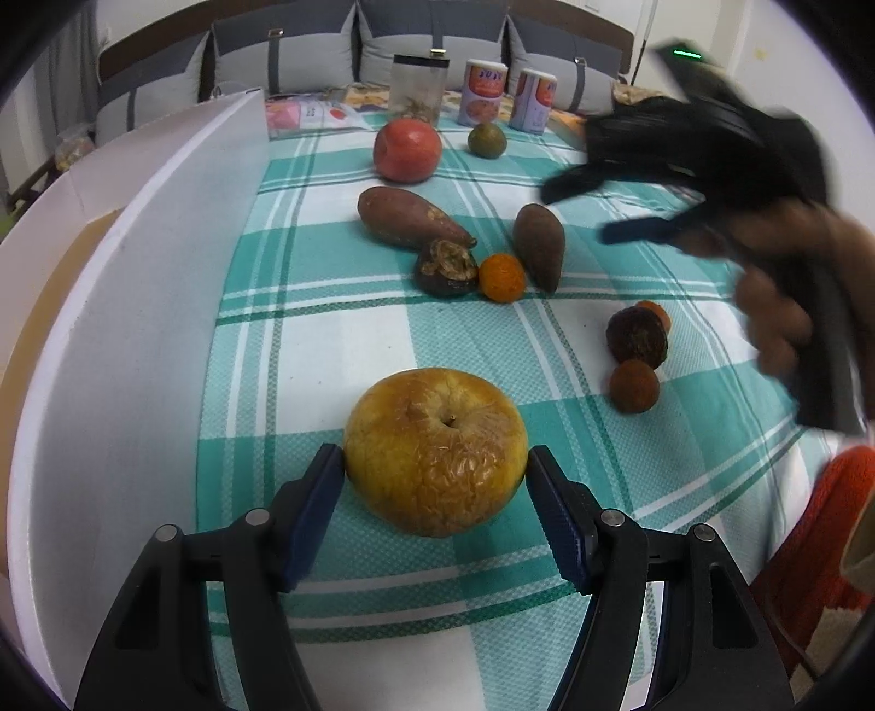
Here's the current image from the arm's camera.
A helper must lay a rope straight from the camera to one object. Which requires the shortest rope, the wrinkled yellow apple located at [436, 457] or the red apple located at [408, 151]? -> the wrinkled yellow apple
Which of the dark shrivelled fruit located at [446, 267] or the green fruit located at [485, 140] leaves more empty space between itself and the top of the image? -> the dark shrivelled fruit
